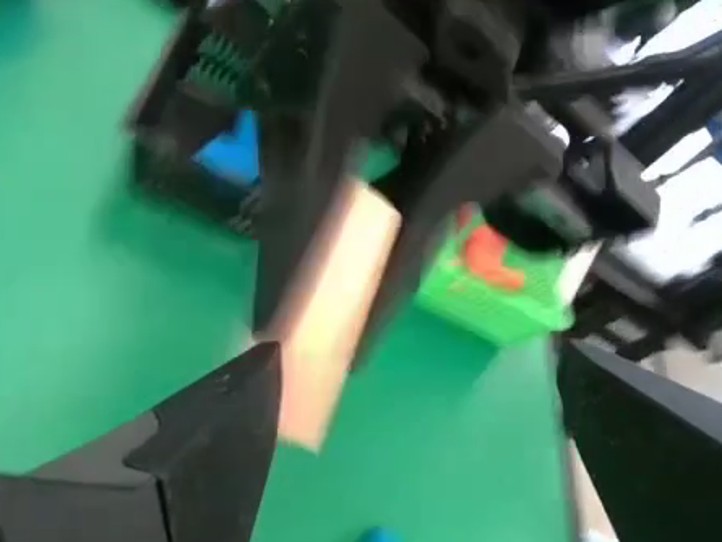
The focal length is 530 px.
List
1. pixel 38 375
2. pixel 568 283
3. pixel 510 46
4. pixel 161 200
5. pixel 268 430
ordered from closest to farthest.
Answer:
1. pixel 268 430
2. pixel 510 46
3. pixel 38 375
4. pixel 161 200
5. pixel 568 283

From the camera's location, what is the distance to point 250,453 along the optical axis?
8.5 cm

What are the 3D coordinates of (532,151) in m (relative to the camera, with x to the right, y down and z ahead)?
(0.048, -0.033, 0.146)

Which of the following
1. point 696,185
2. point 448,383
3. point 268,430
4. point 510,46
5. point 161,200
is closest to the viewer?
point 268,430

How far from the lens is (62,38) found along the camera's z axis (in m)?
0.364

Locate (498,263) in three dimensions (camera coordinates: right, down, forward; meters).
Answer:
(0.114, -0.006, 0.432)

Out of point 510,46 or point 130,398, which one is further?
point 130,398

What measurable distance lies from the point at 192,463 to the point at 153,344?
0.747 ft

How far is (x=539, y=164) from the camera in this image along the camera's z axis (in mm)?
148

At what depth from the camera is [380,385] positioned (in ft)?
1.111

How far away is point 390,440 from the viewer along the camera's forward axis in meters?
0.318

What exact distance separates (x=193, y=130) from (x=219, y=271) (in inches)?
4.67

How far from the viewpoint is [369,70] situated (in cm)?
13.1

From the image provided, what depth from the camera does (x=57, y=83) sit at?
0.339 m

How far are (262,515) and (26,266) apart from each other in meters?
0.168

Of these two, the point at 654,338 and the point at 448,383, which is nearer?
the point at 448,383

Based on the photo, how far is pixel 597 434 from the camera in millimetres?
89

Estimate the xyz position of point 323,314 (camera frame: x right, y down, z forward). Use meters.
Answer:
(-0.009, 0.010, 0.128)

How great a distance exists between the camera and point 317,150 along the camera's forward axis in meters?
0.128

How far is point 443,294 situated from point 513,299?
0.050 metres

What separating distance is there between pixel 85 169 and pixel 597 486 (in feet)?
1.040

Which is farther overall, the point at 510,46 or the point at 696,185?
the point at 696,185

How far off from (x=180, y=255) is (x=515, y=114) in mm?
230
